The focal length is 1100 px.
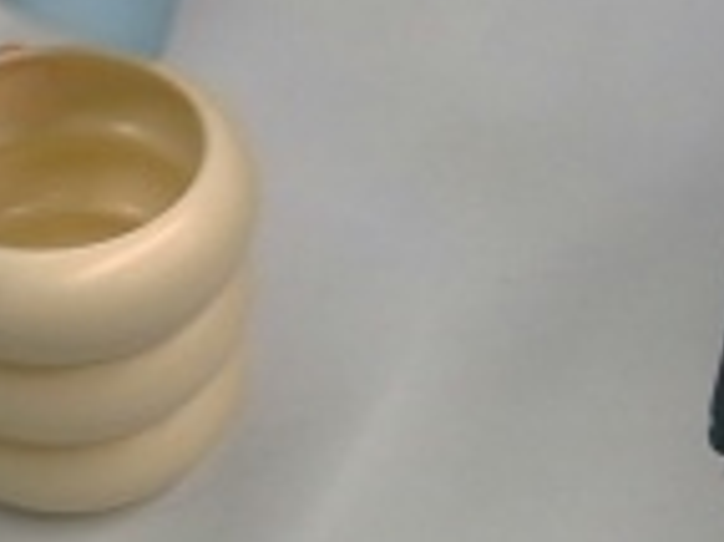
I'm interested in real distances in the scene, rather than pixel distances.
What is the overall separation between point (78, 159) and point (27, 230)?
2.6 centimetres

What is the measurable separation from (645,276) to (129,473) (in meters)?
0.196

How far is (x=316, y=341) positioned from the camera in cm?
36.5

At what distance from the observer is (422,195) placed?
16.47 inches

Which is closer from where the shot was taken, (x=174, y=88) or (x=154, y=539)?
(x=174, y=88)

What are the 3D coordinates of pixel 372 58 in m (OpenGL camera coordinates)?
(0.004, 0.090, -0.473)

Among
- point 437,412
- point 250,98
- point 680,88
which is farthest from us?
point 680,88

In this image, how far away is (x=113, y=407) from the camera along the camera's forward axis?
10.73 inches

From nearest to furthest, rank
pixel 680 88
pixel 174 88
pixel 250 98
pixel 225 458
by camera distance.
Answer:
pixel 174 88
pixel 225 458
pixel 250 98
pixel 680 88

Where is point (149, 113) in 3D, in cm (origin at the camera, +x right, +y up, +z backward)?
(-5.8, 4.3, -29.8)

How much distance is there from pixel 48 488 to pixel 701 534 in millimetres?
179

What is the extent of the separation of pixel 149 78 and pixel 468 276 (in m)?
0.146

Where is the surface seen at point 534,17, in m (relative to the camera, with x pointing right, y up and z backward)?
(0.073, 0.111, -0.503)

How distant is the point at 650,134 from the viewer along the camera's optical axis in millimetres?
457

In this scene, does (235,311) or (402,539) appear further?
(402,539)

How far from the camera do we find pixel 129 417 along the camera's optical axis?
27.8cm

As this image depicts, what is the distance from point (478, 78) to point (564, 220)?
8.2 cm

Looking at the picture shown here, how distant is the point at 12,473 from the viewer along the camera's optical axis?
286 mm

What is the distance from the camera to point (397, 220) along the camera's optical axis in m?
0.407

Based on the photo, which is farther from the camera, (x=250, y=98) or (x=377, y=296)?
(x=250, y=98)

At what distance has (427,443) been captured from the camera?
345mm

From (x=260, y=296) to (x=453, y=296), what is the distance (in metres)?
0.064

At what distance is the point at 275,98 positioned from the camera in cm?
44.7
